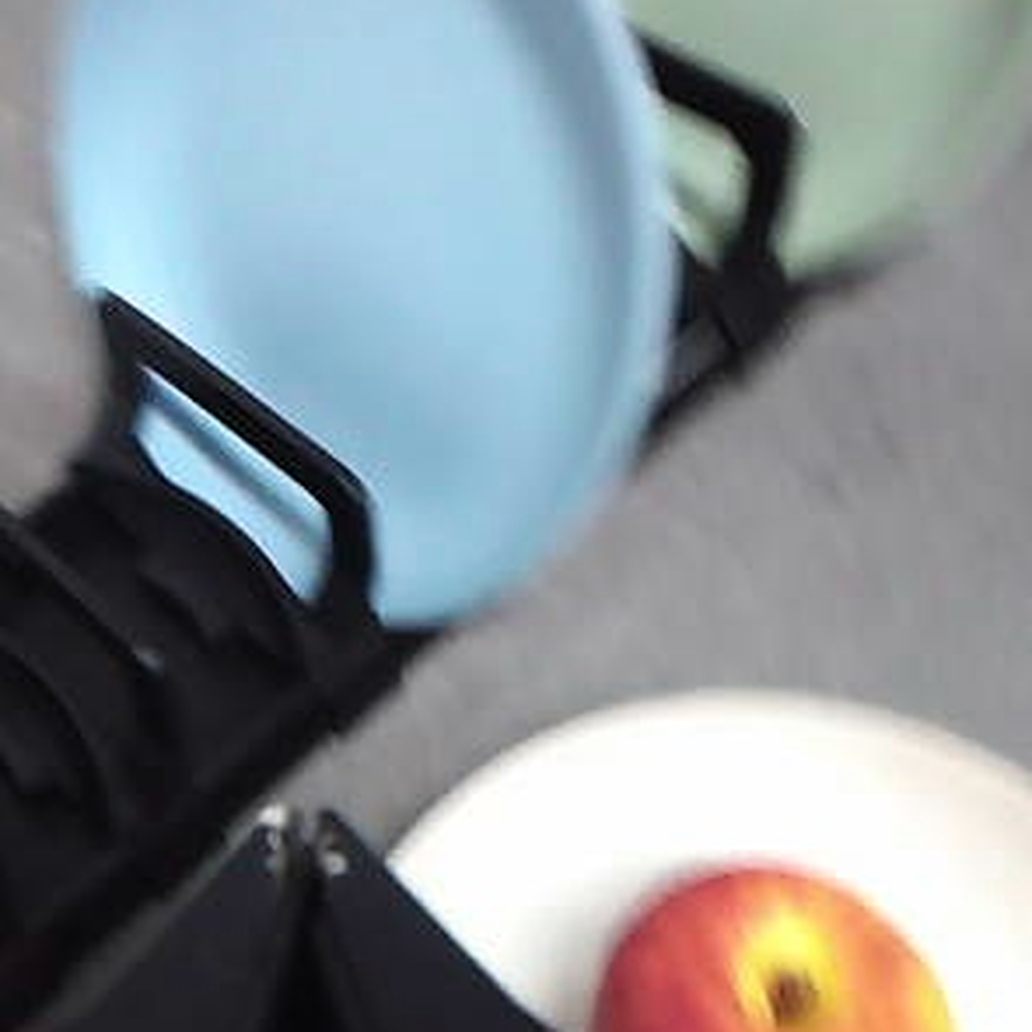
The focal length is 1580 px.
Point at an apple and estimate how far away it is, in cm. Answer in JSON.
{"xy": [771, 1012], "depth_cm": 30.4}
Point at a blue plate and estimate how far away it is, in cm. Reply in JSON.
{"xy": [365, 148], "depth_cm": 40.7}
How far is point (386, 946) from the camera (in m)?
0.103
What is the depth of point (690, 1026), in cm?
30.3
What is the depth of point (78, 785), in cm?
40.5
